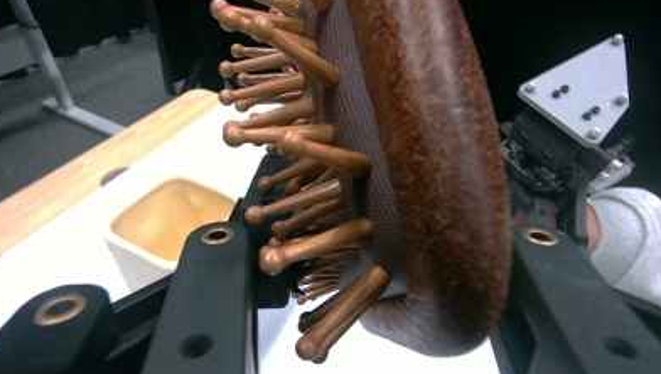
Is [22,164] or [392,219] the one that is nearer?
[392,219]

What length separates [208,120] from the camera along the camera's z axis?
0.564m

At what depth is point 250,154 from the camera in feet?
1.665

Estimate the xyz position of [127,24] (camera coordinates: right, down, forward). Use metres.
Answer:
(-1.205, -0.966, 2.176)

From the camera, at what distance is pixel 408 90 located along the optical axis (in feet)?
0.194

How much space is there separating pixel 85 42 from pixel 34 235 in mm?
2116

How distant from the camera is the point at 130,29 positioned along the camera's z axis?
2.210 m

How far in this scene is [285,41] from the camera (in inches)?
3.10

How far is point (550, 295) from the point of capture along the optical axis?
0.063m

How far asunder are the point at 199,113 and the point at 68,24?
1.881 m

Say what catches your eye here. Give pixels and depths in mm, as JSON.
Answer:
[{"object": "wooden hairbrush", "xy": [429, 157], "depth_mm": 58}, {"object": "cream cup", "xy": [166, 223], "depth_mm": 314}]

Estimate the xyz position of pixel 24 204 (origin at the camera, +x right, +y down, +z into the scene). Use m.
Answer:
(-0.360, 0.021, 0.428)

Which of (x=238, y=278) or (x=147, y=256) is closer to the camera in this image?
(x=238, y=278)

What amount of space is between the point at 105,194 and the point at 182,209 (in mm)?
175

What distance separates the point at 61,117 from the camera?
1.625m

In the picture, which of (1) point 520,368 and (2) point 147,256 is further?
(2) point 147,256

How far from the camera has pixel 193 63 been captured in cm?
149.2

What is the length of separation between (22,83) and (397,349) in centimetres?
225.4
